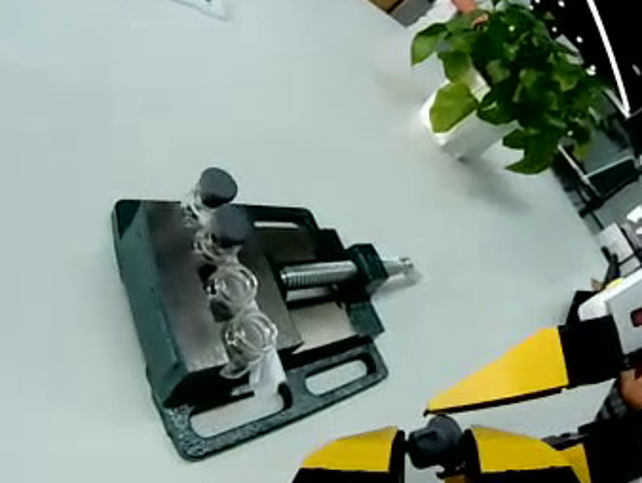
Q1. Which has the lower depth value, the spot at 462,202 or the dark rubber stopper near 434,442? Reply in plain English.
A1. The dark rubber stopper near 434,442 is closer to the camera.

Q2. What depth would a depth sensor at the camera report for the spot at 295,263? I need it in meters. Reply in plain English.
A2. Close to 0.23 m.

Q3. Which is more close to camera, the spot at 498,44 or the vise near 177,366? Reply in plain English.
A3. The vise near 177,366 sits closer.

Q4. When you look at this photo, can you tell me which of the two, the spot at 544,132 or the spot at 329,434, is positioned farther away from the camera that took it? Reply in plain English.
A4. Looks like the spot at 544,132.

